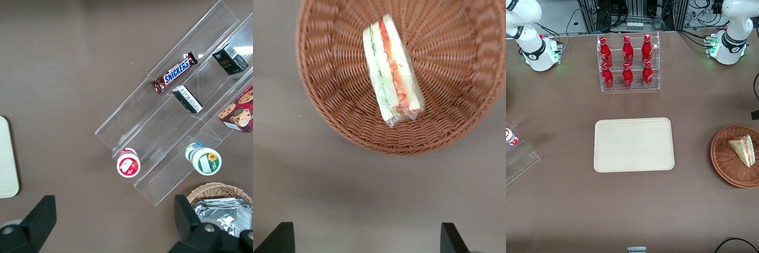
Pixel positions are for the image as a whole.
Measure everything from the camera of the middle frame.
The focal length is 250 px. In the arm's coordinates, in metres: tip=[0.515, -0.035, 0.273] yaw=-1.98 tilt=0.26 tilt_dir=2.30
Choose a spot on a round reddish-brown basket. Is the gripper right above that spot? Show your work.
Round reddish-brown basket: at (329, 111)
Going straight down, the gripper lands at: (398, 111)
Error right in the picture ≈ -0.105 m
Error up in the picture ≈ 0.011 m
Picture right, in the arm's axes = (cos(yaw), sin(yaw)) = (cos(-1.98), sin(-1.98)) = (-0.398, -0.917)
Picture up, in the arm's axes = (-sin(yaw), cos(yaw)) = (0.917, -0.398)
Move = error right × picture right + error up × picture up = -0.105 × (-0.398, -0.917) + 0.011 × (0.917, -0.398) = (0.052, 0.092) m
Goal = tip + move = (0.515, -0.035) + (0.052, 0.092) = (0.567, 0.057) m
Distance to move = √(0.052² + 0.092²) = 0.106 m
Lined up (within 0.02 m)? 0.106 ≥ 0.02, so no
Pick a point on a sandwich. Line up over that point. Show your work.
Sandwich: at (392, 72)
Going straight down, the gripper lands at: (398, 111)
Error right in the picture ≈ -0.001 m
Error up in the picture ≈ 0.076 m
Picture right, in the arm's axes = (cos(yaw), sin(yaw)) = (cos(-1.98), sin(-1.98)) = (-0.398, -0.917)
Picture up, in the arm's axes = (-sin(yaw), cos(yaw)) = (0.917, -0.398)
Move = error right × picture right + error up × picture up = -0.001 × (-0.398, -0.917) + 0.076 × (0.917, -0.398) = (0.070, -0.029) m
Goal = tip + move = (0.515, -0.035) + (0.070, -0.029) = (0.585, -0.064) m
Distance to move = √(0.070² + (-0.029)²) = 0.076 m
Lined up to begin with (within 0.02 m)? 0.076 ≥ 0.02, so no
